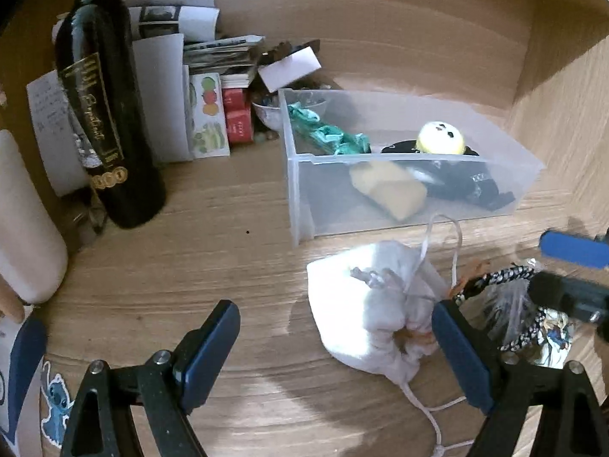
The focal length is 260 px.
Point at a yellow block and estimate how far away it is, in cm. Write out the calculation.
Location: (392, 187)
Edge pixels: (374, 202), (402, 167)
Size in the image = √((402 − 374)² + (202 − 167)²) = 45 px
Real size ≈ 3.2 cm
Depth = focal length × real size / size in the image = 260 × 3.2 / 45 = 18.5 cm
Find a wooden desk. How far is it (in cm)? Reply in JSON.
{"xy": [209, 255], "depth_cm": 17.3}
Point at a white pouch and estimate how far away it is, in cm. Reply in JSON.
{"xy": [379, 319], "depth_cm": 10.9}
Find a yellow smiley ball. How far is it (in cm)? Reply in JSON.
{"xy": [441, 138], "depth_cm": 21.1}
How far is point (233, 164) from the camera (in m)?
0.274
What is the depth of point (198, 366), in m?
0.065
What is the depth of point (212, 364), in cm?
7.4
